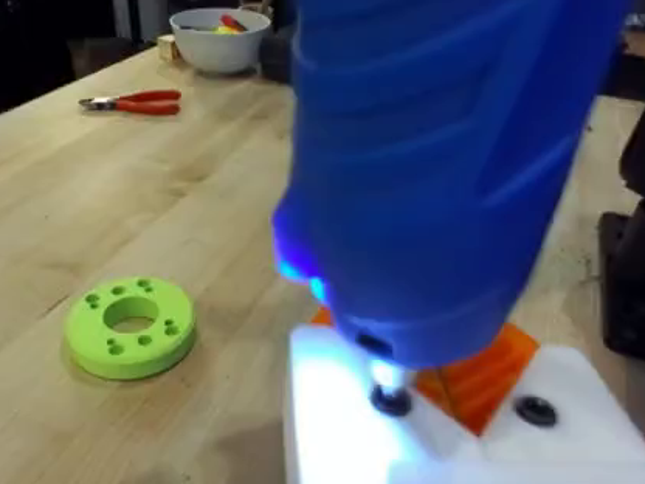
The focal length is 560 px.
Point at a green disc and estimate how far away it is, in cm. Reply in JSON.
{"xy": [124, 356], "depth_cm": 36.3}
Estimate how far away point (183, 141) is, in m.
0.673
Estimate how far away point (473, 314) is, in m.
0.124
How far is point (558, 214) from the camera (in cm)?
56.4
